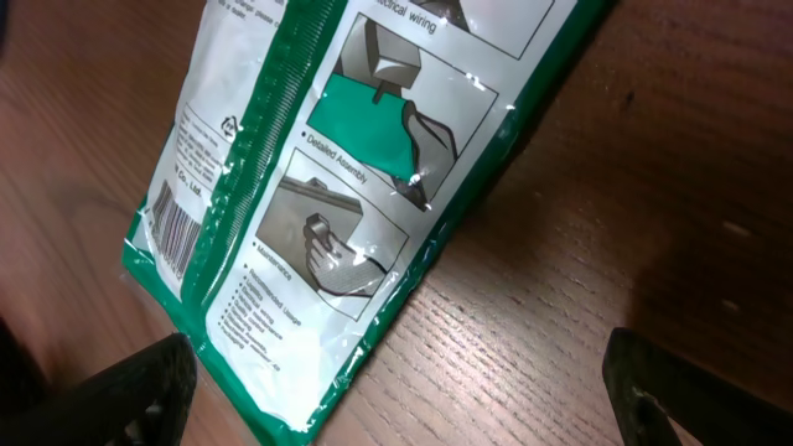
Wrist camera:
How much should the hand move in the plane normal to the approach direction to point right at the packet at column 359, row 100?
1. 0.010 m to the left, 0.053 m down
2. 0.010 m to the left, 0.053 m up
2. 0.010 m to the left, 0.053 m up
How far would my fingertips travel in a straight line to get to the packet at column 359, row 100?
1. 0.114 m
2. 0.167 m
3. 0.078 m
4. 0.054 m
3. 0.078 m
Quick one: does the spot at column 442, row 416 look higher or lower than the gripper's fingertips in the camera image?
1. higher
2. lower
2. lower
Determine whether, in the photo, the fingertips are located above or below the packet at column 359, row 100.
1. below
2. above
1. below
